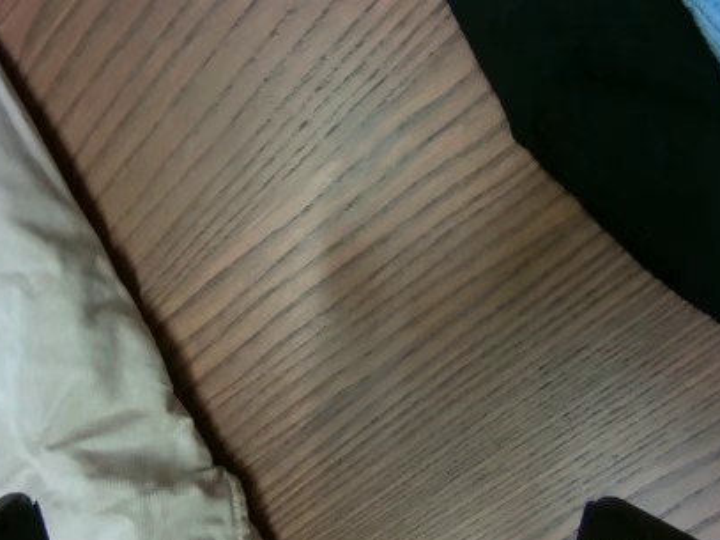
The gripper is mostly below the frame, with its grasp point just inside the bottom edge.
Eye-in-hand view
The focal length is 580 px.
What about the black cloth near x=635, y=160, within 30 centimetres of the jaw tips? -> Yes.
